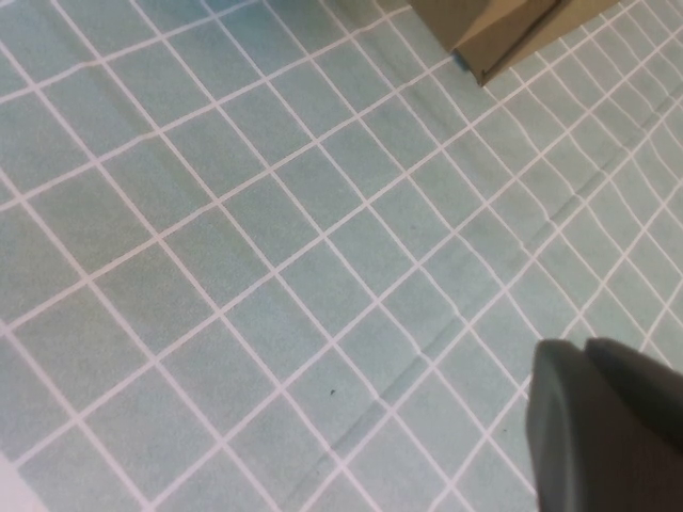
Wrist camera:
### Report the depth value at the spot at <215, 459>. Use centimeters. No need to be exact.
The camera is 29cm from the spot at <215, 459>.

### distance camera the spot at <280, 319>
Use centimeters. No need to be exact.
The spot at <280, 319> sits about 33cm away.

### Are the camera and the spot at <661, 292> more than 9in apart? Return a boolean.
True

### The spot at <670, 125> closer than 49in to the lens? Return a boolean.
True

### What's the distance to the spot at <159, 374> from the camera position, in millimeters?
I'd say 293mm.

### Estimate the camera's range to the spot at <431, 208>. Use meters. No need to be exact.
The spot at <431, 208> sits about 0.40m away.

